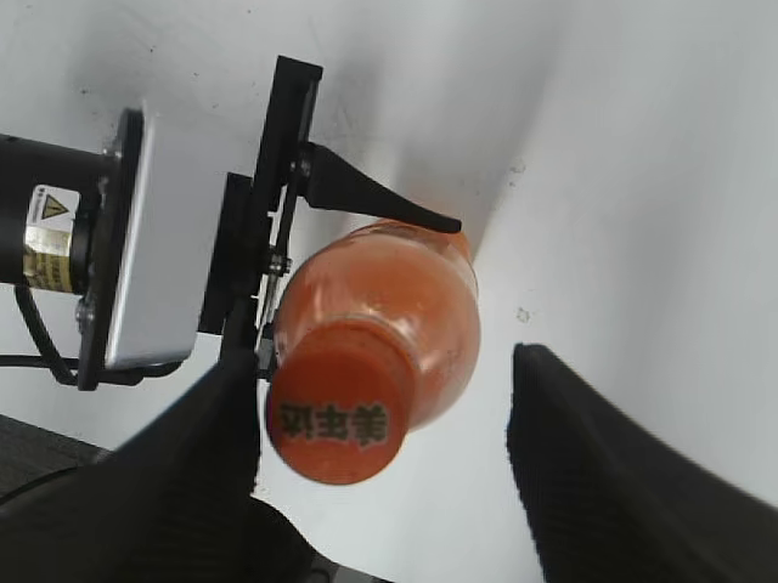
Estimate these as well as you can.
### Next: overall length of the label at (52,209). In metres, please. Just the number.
0.039

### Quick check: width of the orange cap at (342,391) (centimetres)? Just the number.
2.8

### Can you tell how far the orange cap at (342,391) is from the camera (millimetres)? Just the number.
116

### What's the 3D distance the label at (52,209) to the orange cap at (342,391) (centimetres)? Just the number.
15.3

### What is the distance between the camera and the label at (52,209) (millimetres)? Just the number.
213

